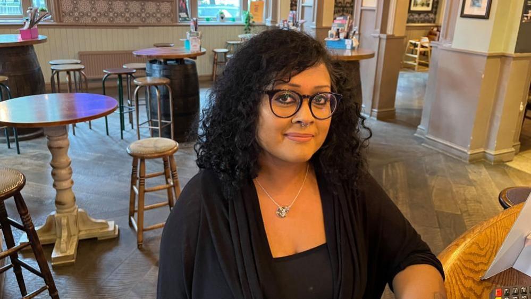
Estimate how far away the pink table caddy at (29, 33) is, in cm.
425.0
